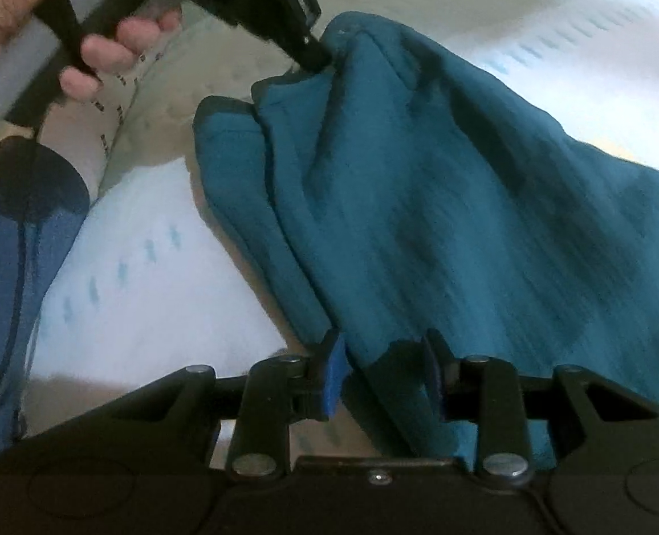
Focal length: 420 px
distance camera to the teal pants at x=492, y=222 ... 20.5 centimeters
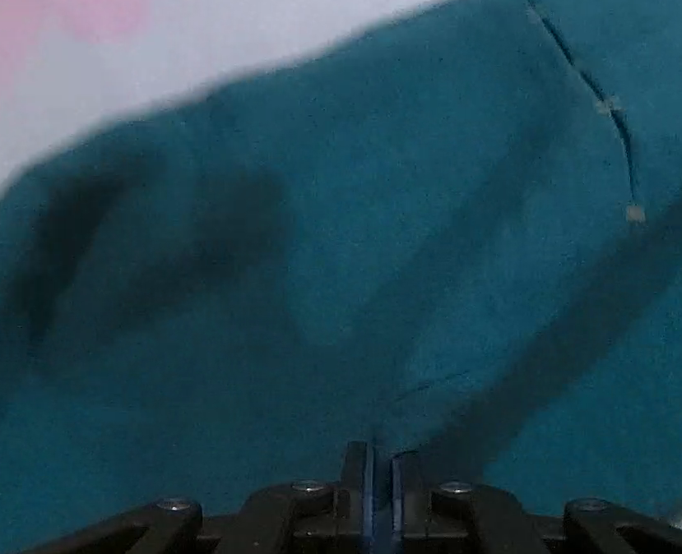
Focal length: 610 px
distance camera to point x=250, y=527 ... 8.6 centimeters
